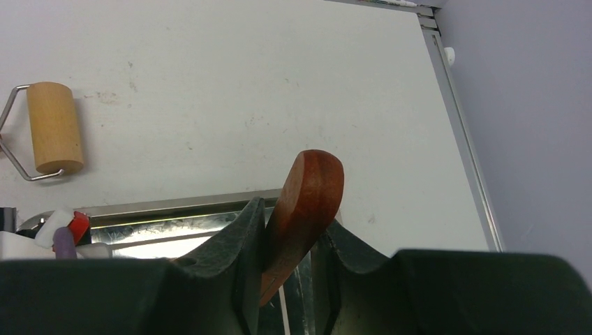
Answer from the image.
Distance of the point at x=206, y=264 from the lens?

70 millimeters

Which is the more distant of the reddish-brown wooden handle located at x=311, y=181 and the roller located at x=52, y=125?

the roller

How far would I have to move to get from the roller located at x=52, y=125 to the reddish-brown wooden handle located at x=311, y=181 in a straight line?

330 millimeters

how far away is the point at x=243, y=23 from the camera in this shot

461 millimeters

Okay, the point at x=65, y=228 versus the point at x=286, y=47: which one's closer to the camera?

the point at x=65, y=228

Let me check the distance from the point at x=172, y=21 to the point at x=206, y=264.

455 millimeters

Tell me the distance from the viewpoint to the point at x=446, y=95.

538 millimeters

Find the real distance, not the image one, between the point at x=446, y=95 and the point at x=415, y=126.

116 millimeters

